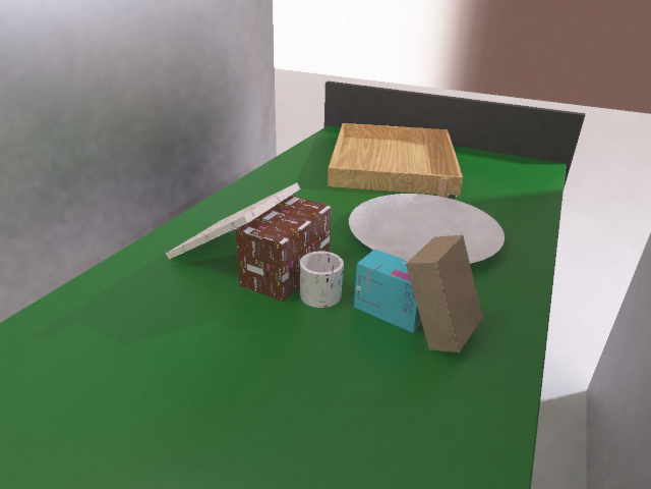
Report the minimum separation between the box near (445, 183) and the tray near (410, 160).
3.0 cm
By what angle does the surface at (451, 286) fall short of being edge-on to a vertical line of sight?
23 degrees
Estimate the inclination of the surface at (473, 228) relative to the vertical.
73 degrees
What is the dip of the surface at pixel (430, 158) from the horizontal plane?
0 degrees
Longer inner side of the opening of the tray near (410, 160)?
31.0 cm
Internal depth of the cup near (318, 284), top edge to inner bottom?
4.9 cm
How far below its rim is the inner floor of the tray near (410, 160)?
3.4 cm
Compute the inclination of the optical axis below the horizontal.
30 degrees
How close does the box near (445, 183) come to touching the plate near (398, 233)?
0.7 cm
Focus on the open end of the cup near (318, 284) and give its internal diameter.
4.9 cm
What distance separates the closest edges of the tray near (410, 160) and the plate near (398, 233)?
4.9 cm
